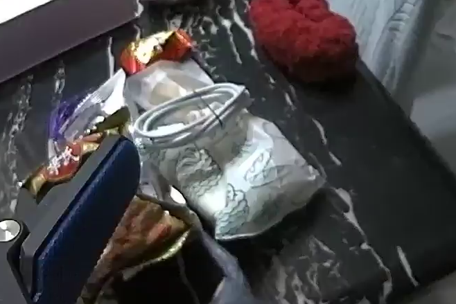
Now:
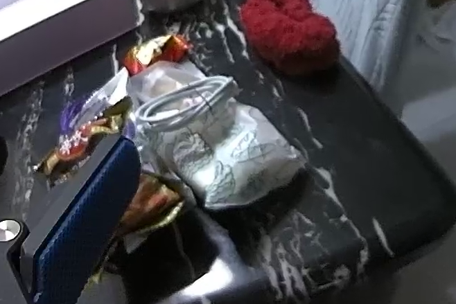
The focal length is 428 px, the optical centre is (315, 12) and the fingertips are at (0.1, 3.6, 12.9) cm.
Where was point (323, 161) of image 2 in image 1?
[341, 180]
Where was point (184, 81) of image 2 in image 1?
[188, 86]
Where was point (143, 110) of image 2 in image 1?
[143, 121]
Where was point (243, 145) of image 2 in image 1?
[257, 167]
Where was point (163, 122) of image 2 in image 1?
[167, 138]
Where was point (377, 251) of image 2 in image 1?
[401, 281]
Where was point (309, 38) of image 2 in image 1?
[327, 41]
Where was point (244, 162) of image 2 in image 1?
[259, 187]
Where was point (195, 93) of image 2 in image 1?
[202, 102]
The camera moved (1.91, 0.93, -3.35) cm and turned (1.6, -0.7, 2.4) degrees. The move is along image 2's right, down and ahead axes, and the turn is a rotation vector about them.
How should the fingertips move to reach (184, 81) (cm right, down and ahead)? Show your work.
Same point in image 1: (188, 86)
Lens distortion: small
Corrected for the turn = (188, 86) rotated by (-1.6, 0.7, -2.4) degrees = (196, 103)
Parallax in y = 103 - 81 = 22 px
Pixels from centre = 103 - 12 = 91 px
Depth = (focal length · move down - pixels from centre · move ahead) / parallax = (428 · 0.93 - 91 · (-3.35)) / 22 = (398.04 - (-304.85)) / 22 = 702.89 / 22 = 31.9 cm
Right of the camera ≈ -10.2 cm
Down from the camera ≈ 5.4 cm
From the fingertips = (right, down, depth) - fingertips = (-10.2, 5.4, 31.9) - (0.1, 3.6, 12.9) = (-10.3, 1.8, 19.0) cm
If I closed now, would that point be between the fingertips? no
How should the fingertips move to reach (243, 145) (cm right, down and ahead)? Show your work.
Same point in image 1: (257, 167)
Lens distortion: small
Corrected for the turn = (257, 167) rotated by (-1.6, 0.7, -2.4) degrees = (269, 183)
Parallax in y = 183 - 145 = 38 px
Pixels from centre = 183 - 12 = 171 px
Depth = (focal length · move down - pixels from centre · move ahead) / parallax = (428 · 0.93 - 171 · (-3.35)) / 38 = (398.04 - (-572.85)) / 38 = 970.89 / 38 = 25.5 cm
Right of the camera ≈ -4.5 cm
Down from the camera ≈ 8.4 cm
From the fingertips = (right, down, depth) - fingertips = (-4.5, 8.4, 25.5) - (0.1, 3.6, 12.9) = (-4.6, 4.8, 12.6) cm
If I closed now, would that point be between the fingertips? no
